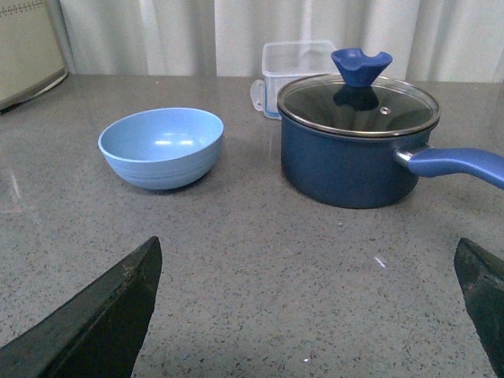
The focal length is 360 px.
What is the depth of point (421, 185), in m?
0.41
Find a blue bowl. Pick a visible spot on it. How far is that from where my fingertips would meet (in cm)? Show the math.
Where the fingertips would meet: at (299, 247), depth ≈ 10.0 cm
Blue bowl: at (160, 148), depth ≈ 44.8 cm
Forward = object depth − fingertip depth = 44.8 − 10.0 = 34.8 cm
Right of the fingertips ≈ -14.7 cm
Down from the fingertips ≈ -4.5 cm
Total distance = √(forward² + right² + down²) = √(34.8² + (-14.7)² + (-4.5)²) = 38.0 cm
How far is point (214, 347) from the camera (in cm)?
24.0
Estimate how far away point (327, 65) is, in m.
0.72
